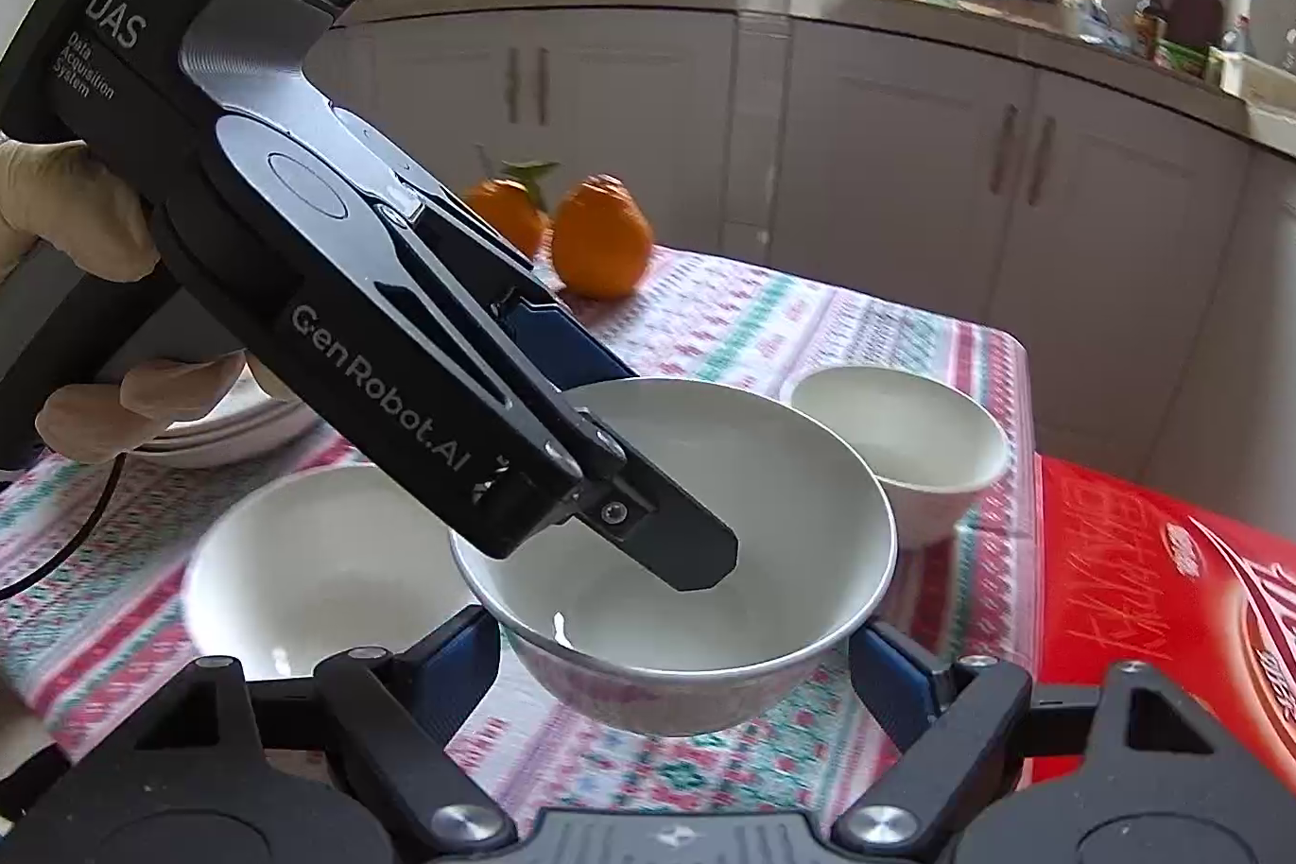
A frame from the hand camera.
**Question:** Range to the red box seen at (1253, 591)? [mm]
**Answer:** 317 mm

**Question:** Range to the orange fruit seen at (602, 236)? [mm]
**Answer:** 505 mm

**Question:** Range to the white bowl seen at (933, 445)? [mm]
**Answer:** 353 mm

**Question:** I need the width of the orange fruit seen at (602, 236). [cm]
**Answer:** 7.7 cm

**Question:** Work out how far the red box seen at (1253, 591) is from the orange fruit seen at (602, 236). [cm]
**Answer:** 51.1 cm

